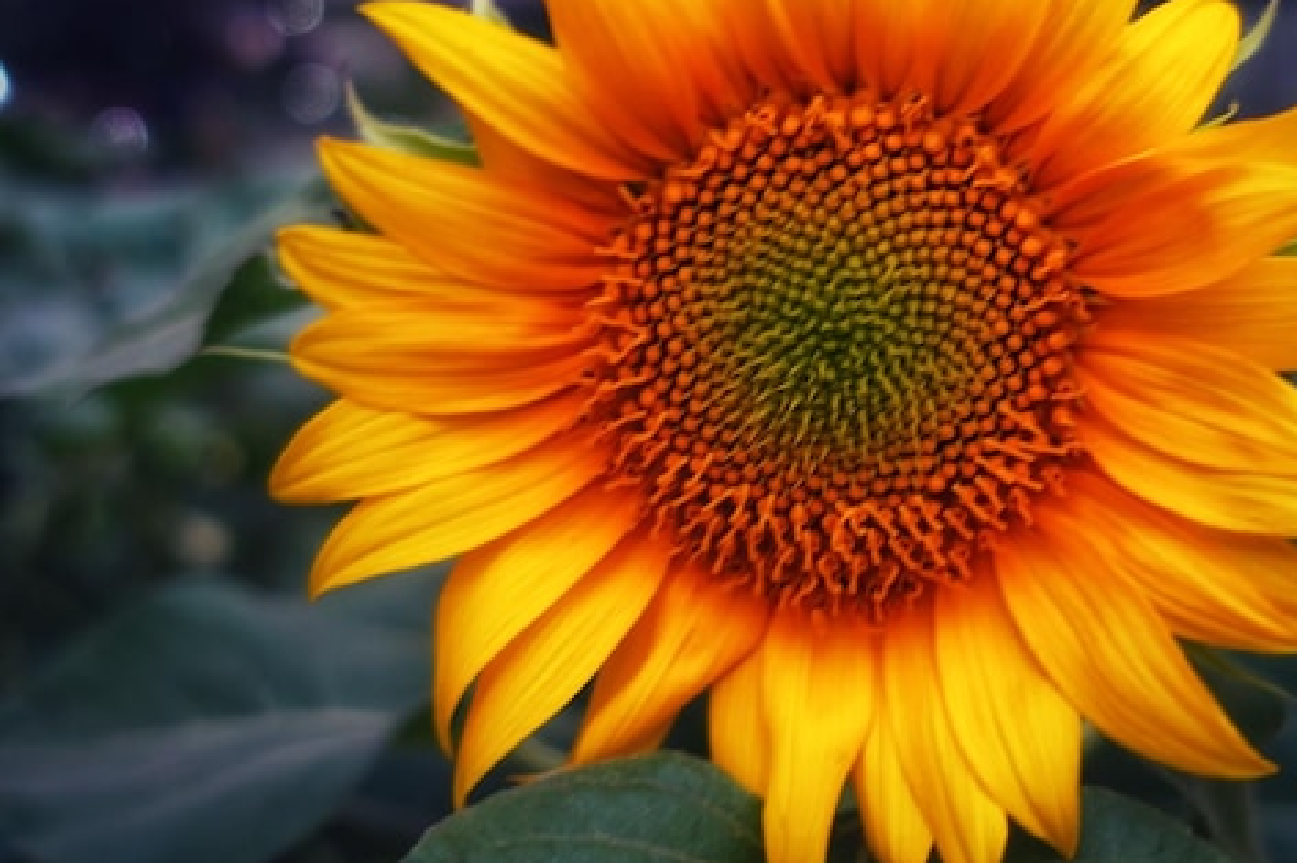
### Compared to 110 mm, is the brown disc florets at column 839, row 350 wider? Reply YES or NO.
NO

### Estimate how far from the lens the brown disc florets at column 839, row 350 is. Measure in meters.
That's 0.366 m.

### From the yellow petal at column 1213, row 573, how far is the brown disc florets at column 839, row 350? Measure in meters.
About 0.071 m.

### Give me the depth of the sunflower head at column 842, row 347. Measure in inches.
14.4 in from the camera.

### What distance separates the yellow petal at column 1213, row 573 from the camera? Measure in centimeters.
32.3 cm, roughly.

